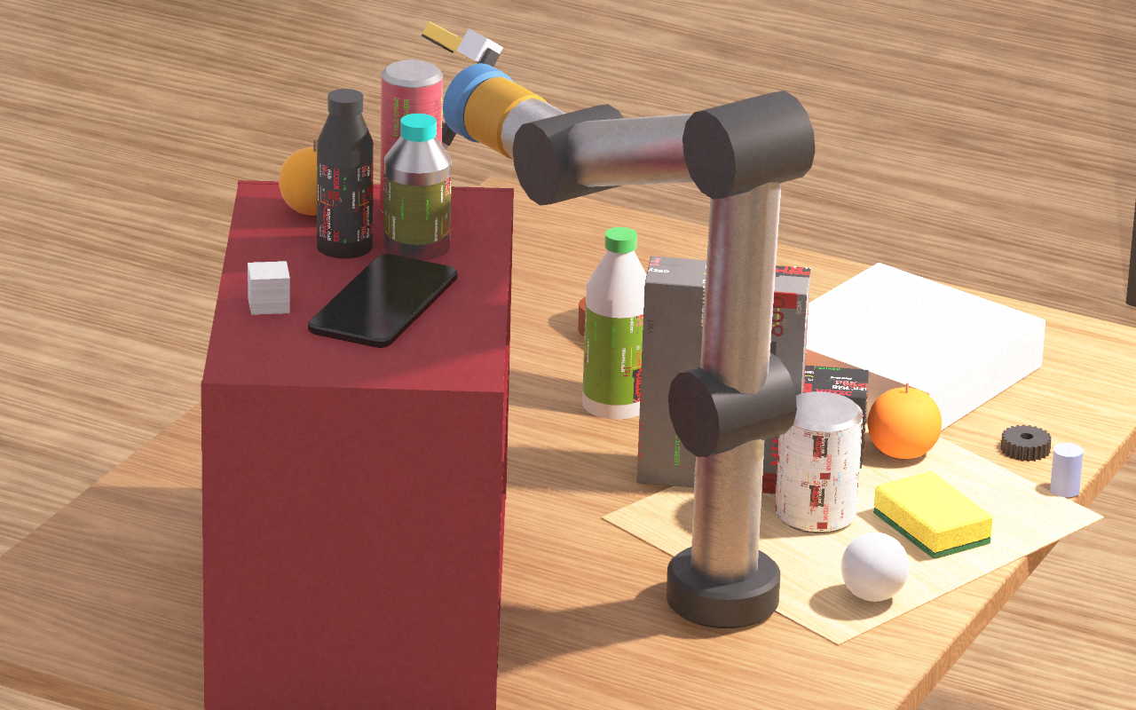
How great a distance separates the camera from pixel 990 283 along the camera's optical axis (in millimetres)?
6067

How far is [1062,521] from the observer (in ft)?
13.336

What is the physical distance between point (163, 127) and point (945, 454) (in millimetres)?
2501

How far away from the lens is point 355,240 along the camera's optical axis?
3799mm

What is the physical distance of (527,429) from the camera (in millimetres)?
4200

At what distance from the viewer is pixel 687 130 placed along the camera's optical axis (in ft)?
12.176

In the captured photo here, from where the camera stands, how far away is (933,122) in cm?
654.5

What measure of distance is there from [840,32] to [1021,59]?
0.284 metres

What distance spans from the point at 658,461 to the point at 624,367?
138 millimetres

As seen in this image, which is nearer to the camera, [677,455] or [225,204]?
[677,455]

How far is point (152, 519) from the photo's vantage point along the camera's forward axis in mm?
4023

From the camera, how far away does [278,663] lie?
3.706 metres

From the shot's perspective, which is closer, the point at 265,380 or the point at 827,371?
the point at 265,380

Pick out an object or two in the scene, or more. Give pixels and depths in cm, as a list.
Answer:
- bottle [344, 178]: 377.0 cm

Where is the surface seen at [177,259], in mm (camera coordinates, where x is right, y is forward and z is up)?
(-531, 6063, 130)

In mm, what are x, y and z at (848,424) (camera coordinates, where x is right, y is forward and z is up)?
(251, 3989, -62)

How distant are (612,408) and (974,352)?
1.151 ft

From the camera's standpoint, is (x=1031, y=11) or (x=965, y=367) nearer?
(x=965, y=367)
